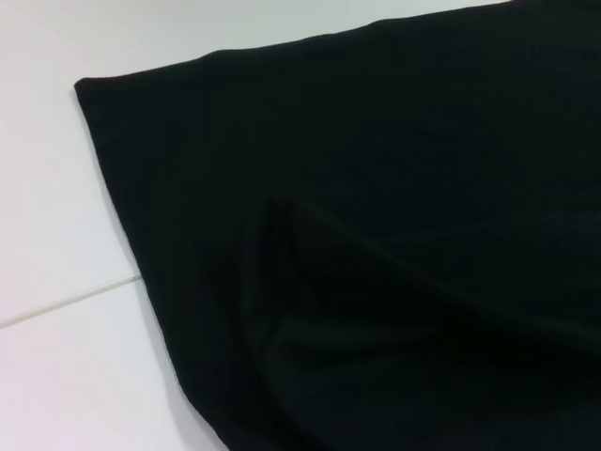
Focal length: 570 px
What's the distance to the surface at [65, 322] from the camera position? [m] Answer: 0.284
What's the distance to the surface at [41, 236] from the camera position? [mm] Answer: 331
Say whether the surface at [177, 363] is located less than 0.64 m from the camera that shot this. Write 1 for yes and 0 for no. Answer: 1
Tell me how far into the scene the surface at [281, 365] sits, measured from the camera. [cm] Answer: 25.3
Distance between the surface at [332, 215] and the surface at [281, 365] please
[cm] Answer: 10.8
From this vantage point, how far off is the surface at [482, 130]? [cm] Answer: 40.5
